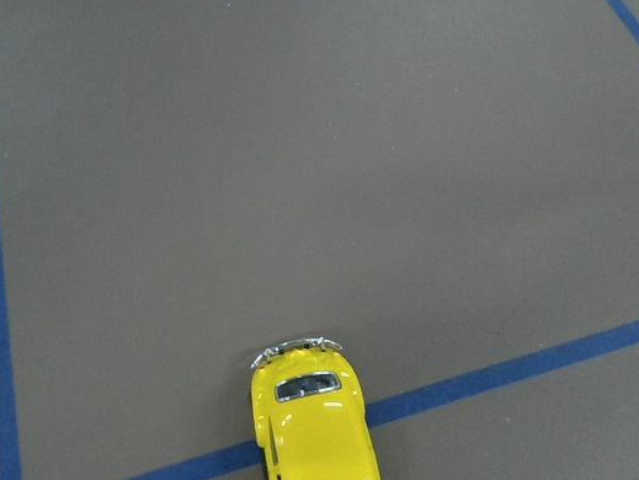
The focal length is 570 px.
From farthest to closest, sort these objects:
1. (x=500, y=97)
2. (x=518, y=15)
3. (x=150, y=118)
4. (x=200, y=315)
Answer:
(x=518, y=15) > (x=500, y=97) > (x=150, y=118) > (x=200, y=315)

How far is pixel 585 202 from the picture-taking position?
0.304m

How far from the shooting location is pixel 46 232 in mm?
276

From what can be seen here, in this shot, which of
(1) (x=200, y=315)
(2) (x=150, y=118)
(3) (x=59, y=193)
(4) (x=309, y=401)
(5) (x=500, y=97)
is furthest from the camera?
(5) (x=500, y=97)

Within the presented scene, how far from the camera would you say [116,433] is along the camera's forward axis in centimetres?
23.9

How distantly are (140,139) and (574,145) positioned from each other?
239 mm

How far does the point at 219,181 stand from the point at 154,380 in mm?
106

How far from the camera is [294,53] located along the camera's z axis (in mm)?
341

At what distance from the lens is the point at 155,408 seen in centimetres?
24.5

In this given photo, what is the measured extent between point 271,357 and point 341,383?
0.034 m

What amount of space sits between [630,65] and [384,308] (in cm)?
22.3

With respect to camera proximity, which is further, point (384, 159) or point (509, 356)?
point (384, 159)

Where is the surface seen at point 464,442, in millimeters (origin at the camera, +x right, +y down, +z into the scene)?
(62, 86, 248)

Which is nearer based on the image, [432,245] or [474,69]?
[432,245]

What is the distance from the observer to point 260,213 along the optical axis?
11.38 inches

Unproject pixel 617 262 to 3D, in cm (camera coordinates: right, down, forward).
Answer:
(14.8, 1.1, 28.9)

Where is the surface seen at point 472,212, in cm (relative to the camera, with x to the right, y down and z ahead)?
(7.9, -1.4, 29.7)

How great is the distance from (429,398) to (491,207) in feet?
0.347

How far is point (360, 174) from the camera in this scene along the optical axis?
304mm

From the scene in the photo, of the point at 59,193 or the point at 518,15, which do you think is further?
the point at 518,15

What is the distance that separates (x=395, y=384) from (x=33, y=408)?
0.518 ft

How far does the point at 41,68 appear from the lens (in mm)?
321

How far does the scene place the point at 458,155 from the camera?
31.3 cm
